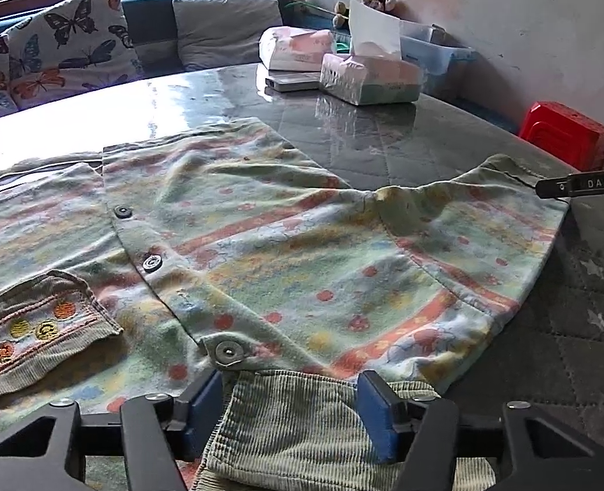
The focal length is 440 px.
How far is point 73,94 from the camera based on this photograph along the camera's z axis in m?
1.56

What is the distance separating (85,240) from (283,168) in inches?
6.52

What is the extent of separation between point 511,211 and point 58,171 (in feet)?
1.36

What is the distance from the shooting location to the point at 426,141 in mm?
483

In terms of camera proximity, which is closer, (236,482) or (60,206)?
(236,482)

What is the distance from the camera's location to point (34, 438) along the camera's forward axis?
0.07m

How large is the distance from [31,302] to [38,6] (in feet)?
7.59

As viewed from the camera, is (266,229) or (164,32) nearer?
(266,229)

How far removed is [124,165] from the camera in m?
0.35

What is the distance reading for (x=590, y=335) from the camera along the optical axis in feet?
0.80

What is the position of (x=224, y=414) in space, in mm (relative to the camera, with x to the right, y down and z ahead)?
(-33, 71, 171)

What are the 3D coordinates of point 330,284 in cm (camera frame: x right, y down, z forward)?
(1.7, 2.3, 25.3)

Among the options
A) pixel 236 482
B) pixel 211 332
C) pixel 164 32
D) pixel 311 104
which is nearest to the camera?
pixel 236 482

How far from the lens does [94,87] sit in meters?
1.62

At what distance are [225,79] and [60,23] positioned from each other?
1433 millimetres

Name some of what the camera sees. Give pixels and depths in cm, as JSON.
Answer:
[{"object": "shirt", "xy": [228, 238], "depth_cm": 28.0}, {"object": "table", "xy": [375, 138], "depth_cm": 46.6}]

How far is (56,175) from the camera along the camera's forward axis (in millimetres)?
339

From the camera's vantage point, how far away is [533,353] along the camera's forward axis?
0.749 ft
